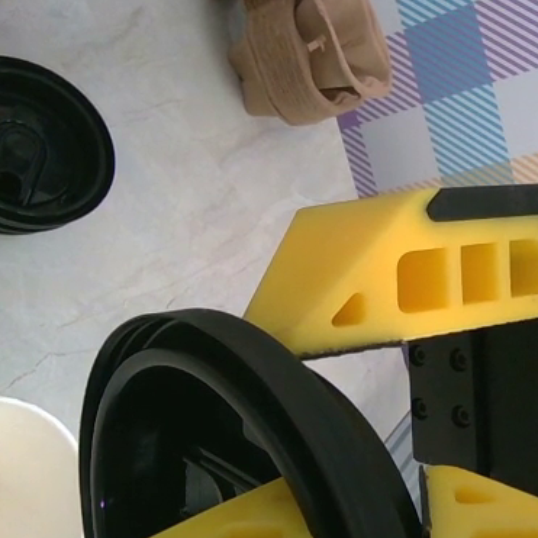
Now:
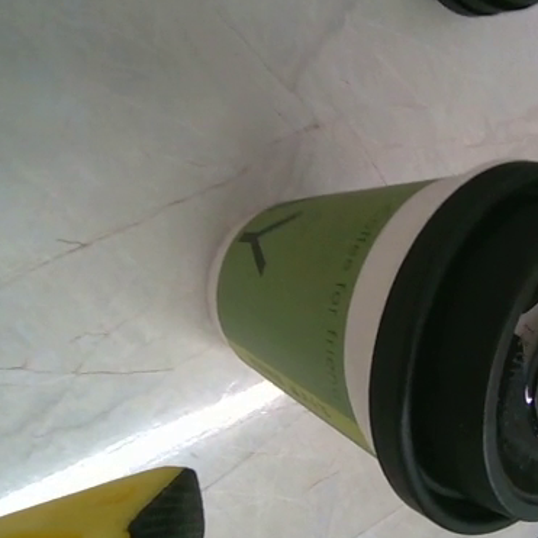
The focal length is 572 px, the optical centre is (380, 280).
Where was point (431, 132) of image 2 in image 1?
[13, 327]
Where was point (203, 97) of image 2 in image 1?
out of view
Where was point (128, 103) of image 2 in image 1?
out of view
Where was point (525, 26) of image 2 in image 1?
[103, 218]
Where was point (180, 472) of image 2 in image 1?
on the gripper
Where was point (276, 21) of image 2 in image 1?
out of view
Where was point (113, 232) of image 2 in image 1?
out of view
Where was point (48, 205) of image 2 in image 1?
out of view
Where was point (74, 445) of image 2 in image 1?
out of view
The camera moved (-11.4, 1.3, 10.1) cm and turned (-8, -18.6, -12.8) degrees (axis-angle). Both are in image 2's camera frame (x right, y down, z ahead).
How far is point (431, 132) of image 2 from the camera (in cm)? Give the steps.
Same point in image 1: (13, 327)
Lens distortion: small
With the camera's turn undone = (13, 327) rotated by (8, 18.6, 12.8) degrees = (241, 193)
Parallax in x = 241 - 431 = -190 px
Pixels from centre = 241 - 380 = -139 px
Depth = (focal length * move right - pixels from centre * move ahead) / parallax = (572 * (-11.4) - (-139) * 10.1) / (-190) = (-6520.8 - (-1403.9)) / (-190) = -5116.9 / (-190) = 26.9 cm
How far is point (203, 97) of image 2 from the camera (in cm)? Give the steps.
Same point in image 1: out of view, so can't triangulate
Estimated depth ~ 19.1 cm
